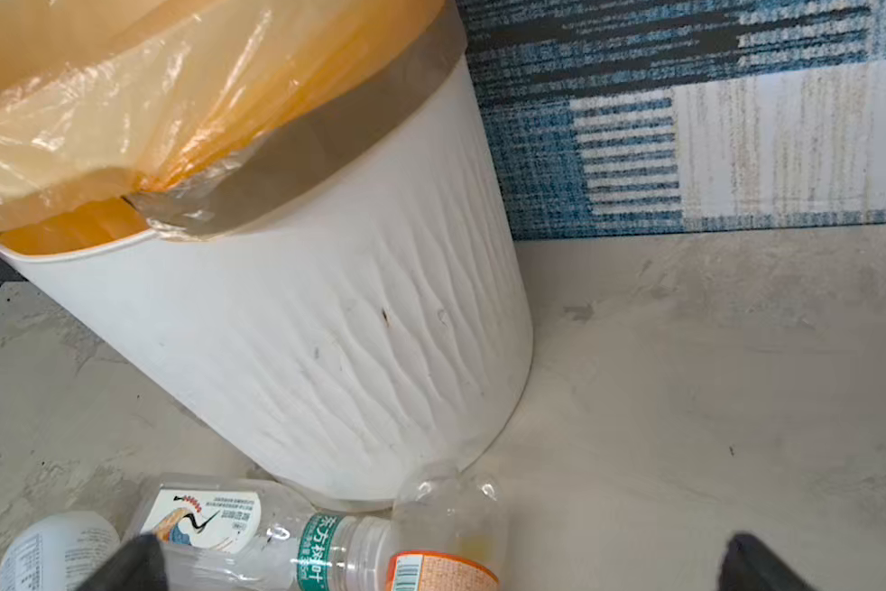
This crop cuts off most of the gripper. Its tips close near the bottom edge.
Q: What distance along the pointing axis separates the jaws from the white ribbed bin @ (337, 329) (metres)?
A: 0.166 m
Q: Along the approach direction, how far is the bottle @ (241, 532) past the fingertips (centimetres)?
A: 17.1 cm
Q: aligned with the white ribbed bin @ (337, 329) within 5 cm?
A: No
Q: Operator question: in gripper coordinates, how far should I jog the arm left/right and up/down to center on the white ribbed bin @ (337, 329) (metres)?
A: Left by 0.046 m and down by 0.076 m
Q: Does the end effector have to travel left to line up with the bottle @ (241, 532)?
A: Yes
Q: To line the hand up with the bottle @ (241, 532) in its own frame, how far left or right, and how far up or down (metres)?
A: Left by 0.110 m and down by 0.207 m
